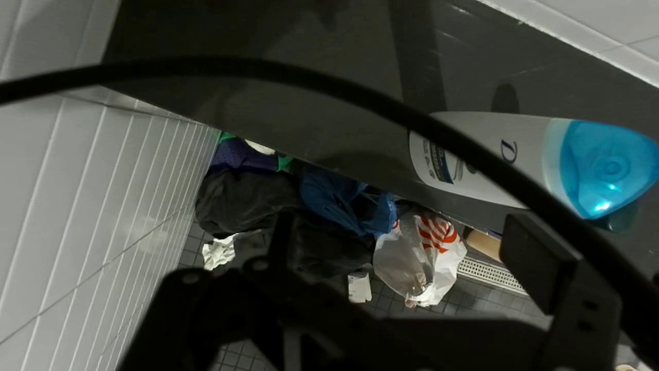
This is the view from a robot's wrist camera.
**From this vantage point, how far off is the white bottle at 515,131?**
22.8 cm

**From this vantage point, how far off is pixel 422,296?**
107.2 cm

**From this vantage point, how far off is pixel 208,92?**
35.6 cm

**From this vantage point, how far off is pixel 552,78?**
39.5 cm

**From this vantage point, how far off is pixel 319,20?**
36.0 cm

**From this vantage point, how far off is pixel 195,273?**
10.6 cm

